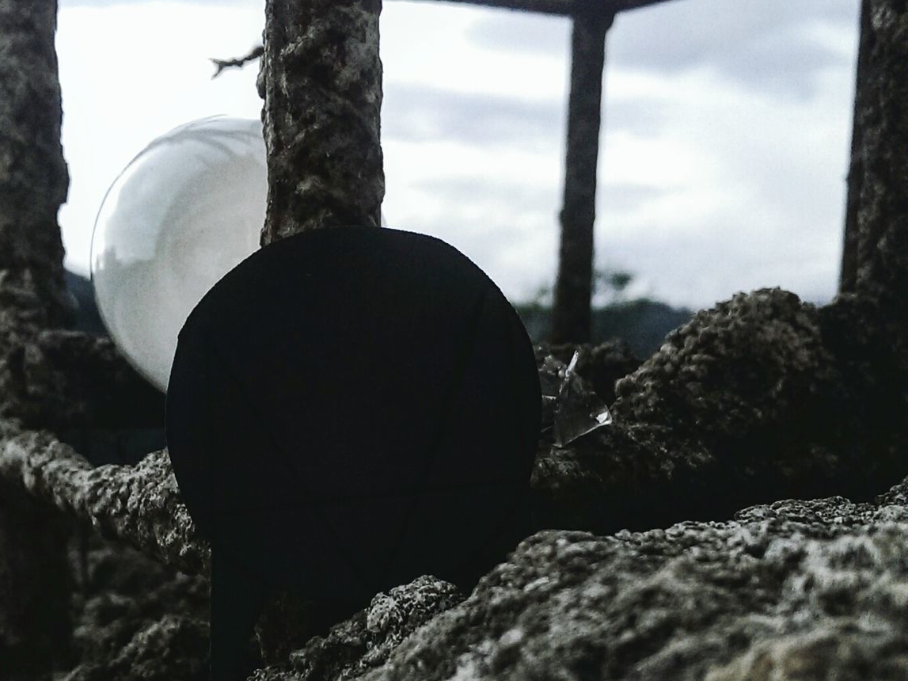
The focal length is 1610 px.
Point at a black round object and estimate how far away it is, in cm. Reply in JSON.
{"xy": [355, 412], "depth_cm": 28.5}
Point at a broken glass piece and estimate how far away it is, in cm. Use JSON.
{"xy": [568, 402], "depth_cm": 34.5}
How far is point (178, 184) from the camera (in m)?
0.364
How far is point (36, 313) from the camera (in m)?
0.427
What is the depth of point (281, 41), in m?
0.317
